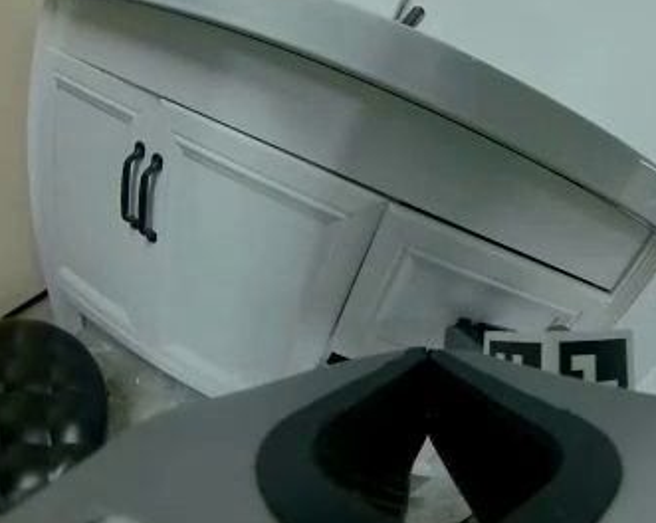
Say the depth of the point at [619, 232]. 21.4cm
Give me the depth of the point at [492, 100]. 16.9cm
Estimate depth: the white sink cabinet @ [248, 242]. 36.0cm
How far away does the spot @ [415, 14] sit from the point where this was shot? 42.3cm
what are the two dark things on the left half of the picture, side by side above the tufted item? cabinet door handles
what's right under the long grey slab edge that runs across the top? the white cabinet
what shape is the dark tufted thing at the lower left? rounded
